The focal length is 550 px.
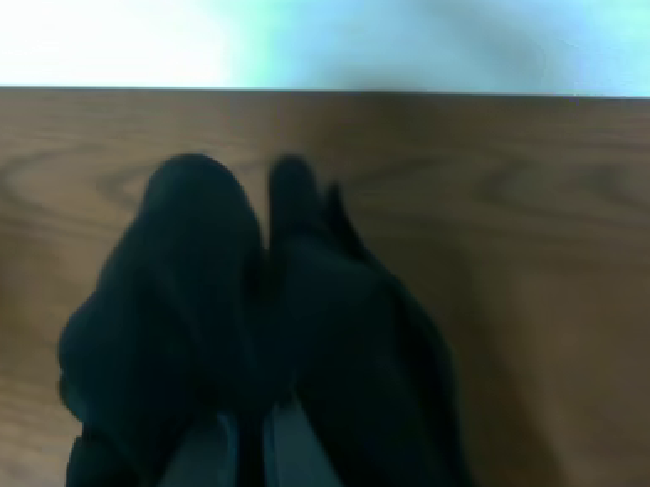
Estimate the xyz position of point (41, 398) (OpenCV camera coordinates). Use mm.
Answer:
(-231, 127, 420)

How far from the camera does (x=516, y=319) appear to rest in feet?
1.48

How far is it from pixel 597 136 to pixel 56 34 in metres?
0.47

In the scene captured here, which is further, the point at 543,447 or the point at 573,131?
the point at 573,131

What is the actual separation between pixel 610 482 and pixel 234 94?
16.92 inches

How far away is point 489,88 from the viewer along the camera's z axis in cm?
50.0

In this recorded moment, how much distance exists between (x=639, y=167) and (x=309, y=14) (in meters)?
0.30

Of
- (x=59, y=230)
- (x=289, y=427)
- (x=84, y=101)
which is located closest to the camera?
(x=289, y=427)

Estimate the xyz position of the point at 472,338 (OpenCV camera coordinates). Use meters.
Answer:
(0.113, 0.073, 0.446)

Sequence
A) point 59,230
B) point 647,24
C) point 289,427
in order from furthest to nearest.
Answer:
1. point 59,230
2. point 647,24
3. point 289,427

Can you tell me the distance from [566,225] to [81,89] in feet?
1.50

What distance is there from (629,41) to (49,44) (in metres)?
0.47

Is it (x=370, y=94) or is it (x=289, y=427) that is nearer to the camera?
(x=289, y=427)

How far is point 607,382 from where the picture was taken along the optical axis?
439 mm

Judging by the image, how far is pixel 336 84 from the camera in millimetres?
498

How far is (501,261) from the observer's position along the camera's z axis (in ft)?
1.52

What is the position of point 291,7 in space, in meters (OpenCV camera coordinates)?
(-0.026, -0.177, 0.403)

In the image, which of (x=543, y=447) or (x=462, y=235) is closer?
(x=543, y=447)

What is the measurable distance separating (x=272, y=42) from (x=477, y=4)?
0.16 meters

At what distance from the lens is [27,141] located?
48.6 cm

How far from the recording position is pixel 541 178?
487 millimetres

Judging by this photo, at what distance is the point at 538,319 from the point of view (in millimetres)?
451

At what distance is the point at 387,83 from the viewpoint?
495mm
